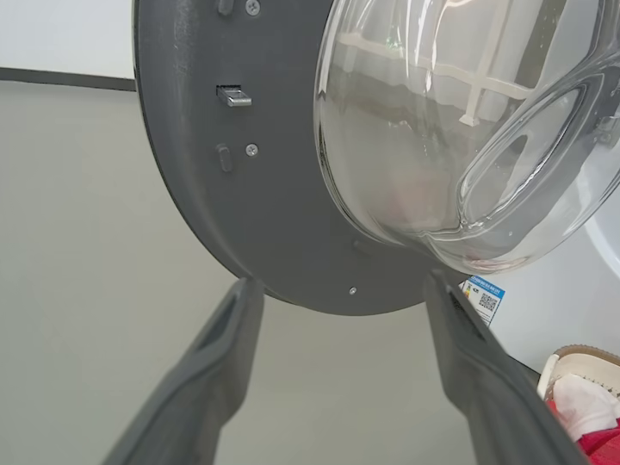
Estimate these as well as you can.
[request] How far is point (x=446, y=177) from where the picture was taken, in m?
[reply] Roughly 0.228 metres.
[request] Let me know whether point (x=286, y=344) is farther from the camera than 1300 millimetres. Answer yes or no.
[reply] No.
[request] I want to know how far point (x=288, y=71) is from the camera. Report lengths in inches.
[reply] Roughly 8.6 inches.
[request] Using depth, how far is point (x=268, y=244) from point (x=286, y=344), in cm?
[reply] Roughly 38.2 centimetres.
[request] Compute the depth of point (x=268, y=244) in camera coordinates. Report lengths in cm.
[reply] Roughly 28.4 centimetres.
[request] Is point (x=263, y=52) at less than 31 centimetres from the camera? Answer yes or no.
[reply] Yes.
